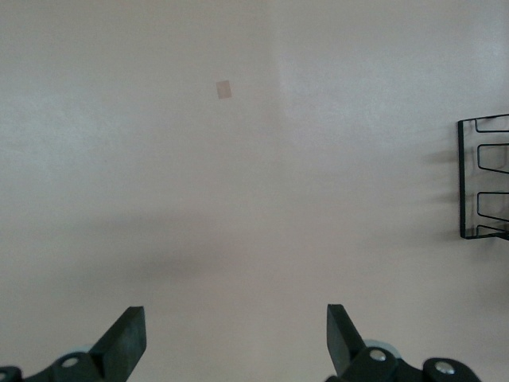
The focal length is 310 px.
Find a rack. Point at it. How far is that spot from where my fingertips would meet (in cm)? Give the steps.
Where the fingertips would meet: pixel (237, 311), depth ≈ 16.4 cm
Rack: pixel (483, 137), depth ≈ 57.0 cm
Ahead = object depth − fingertip depth = 57.0 − 16.4 = 40.6 cm
Right of the fingertips ≈ 43.3 cm
Down from the fingertips ≈ -16.9 cm
Total distance = √(ahead² + right² + down²) = √(40.6² + 43.3² + (-16.9)²) = 61.7 cm
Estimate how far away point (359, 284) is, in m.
0.606
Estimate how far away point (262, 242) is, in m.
0.591
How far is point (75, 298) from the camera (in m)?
0.600
